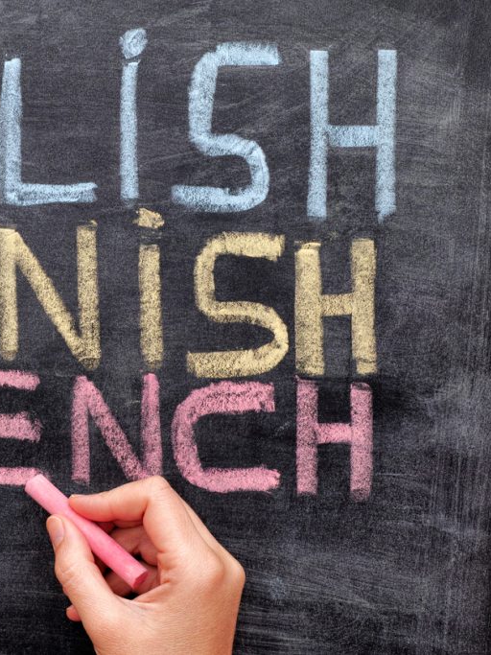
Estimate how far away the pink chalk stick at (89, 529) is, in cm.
104.5
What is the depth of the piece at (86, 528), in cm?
104.5
